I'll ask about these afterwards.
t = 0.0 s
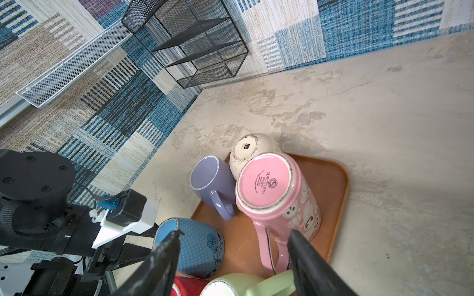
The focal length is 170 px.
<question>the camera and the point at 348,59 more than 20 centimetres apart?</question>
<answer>Yes.</answer>
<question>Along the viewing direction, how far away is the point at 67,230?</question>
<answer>21.3 centimetres.</answer>
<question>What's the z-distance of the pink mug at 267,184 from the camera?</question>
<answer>20.1 centimetres.</answer>
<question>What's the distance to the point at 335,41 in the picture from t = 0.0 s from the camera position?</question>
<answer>44.3 centimetres.</answer>
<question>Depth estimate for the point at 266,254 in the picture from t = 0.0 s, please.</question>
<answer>19.8 centimetres.</answer>
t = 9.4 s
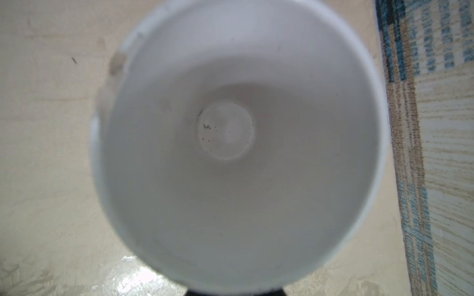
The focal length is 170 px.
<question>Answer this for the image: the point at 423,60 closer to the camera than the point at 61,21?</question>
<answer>No.</answer>
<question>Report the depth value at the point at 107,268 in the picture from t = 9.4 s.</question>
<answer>15.2 centimetres.</answer>
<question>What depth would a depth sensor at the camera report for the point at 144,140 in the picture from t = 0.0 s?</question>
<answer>76.6 centimetres.</answer>
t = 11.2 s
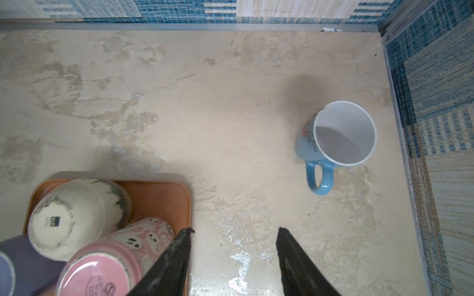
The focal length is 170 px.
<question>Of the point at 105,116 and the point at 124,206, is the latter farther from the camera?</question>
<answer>No.</answer>
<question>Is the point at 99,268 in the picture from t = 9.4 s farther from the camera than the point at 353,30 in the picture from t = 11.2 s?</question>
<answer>No.</answer>
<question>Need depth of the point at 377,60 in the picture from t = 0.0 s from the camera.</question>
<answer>36.5 centimetres.</answer>
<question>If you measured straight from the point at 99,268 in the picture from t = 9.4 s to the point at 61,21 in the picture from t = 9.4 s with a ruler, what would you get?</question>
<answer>19.5 centimetres.</answer>
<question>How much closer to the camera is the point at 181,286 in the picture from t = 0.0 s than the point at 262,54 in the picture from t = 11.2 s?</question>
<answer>13.1 centimetres.</answer>
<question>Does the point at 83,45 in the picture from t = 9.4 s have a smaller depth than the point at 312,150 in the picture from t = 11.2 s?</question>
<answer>Yes.</answer>
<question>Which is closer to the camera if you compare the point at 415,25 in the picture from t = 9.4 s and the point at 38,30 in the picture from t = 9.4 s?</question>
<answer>The point at 38,30 in the picture from t = 9.4 s.</answer>
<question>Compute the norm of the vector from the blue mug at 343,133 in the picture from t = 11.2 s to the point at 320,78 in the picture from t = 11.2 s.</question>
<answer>13.8 centimetres.</answer>
